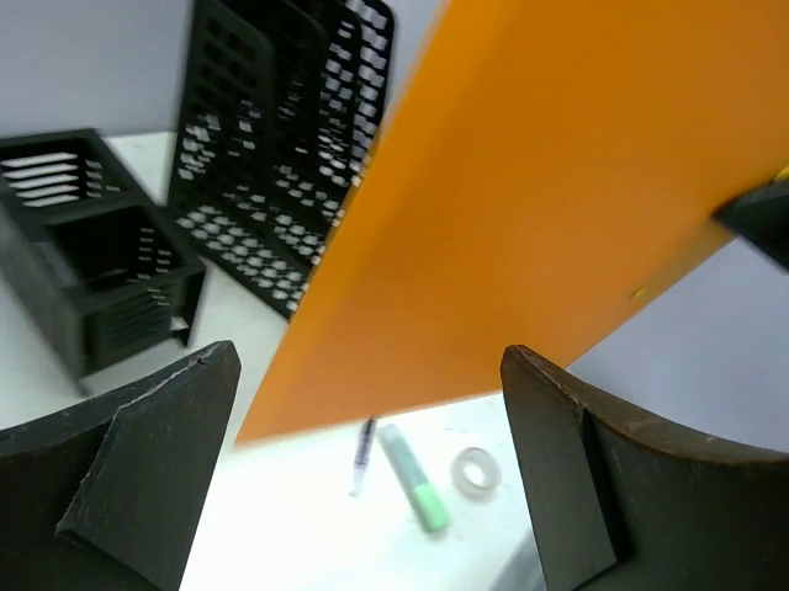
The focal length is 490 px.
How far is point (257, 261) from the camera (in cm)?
57.7
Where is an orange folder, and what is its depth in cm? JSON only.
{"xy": [568, 138], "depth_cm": 14.9}
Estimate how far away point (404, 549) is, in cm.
46.3
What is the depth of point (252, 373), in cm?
50.9
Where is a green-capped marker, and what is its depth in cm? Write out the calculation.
Pixel: (423, 498)
Endpoints: (386, 426), (441, 530)
Apparent size = sqrt((441 - 386)^2 + (530 - 426)^2) = 118 px
Actual size ≈ 11.8 cm
Depth = focal length * actual size / apparent size = 490 * 11.8 / 118 = 49.0 cm
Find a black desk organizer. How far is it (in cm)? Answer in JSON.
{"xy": [102, 271], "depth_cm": 44.4}
